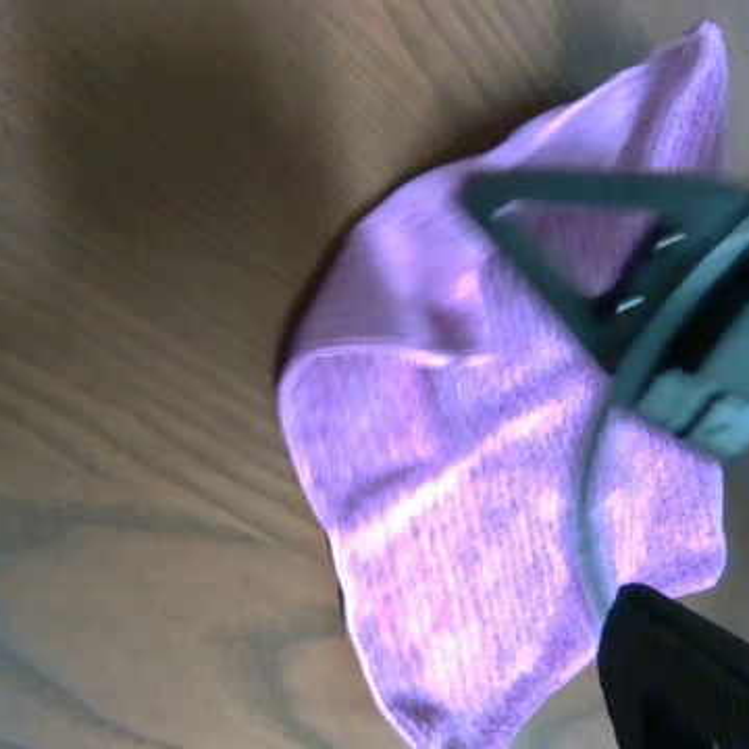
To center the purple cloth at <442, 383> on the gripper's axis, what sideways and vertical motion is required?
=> Right 6 centimeters, down 5 centimeters
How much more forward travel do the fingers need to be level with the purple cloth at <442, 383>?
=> 17 centimeters
